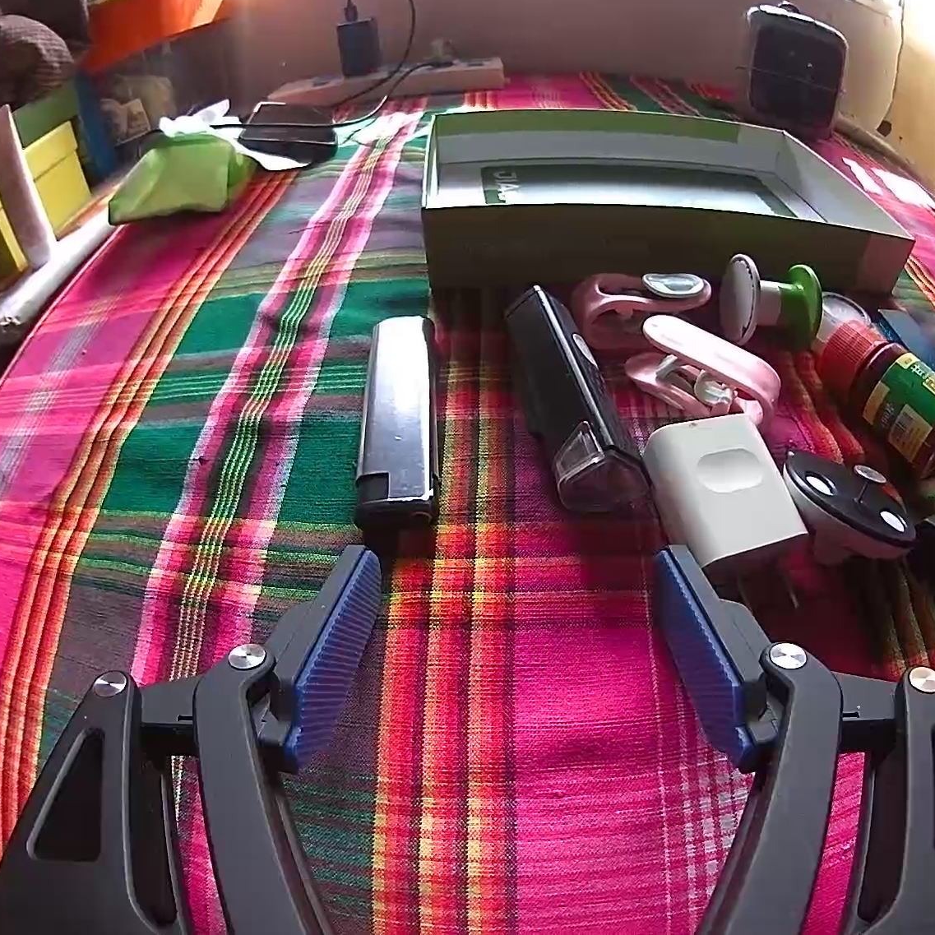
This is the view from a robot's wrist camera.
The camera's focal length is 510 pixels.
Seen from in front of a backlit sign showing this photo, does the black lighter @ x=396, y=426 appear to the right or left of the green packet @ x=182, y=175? right
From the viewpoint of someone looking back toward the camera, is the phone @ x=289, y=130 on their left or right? right
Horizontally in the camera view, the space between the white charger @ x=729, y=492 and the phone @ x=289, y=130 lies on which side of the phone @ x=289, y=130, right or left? right
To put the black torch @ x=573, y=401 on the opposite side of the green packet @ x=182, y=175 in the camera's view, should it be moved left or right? left
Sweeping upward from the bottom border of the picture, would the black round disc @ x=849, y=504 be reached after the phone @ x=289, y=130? no
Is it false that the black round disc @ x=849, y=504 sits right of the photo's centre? no
